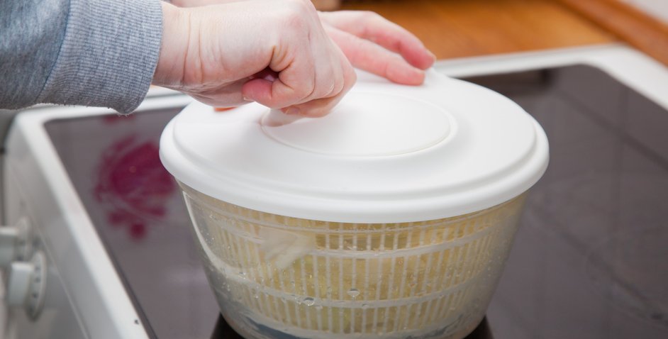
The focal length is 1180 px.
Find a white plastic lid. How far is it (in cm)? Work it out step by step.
Position in the image: (364, 152)
Opposite edges: (163, 158), (546, 147)
Span in pixels = sqrt((546 - 163)**2 + (158 - 147)**2) = 383 px
Physical span ~ 24.7 cm
Depth = focal length * physical span / span in pixels = 1180 * 24.7 / 383 = 76.1 cm
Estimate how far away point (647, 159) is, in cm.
104.2
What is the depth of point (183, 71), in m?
0.74
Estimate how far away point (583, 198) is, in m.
0.98
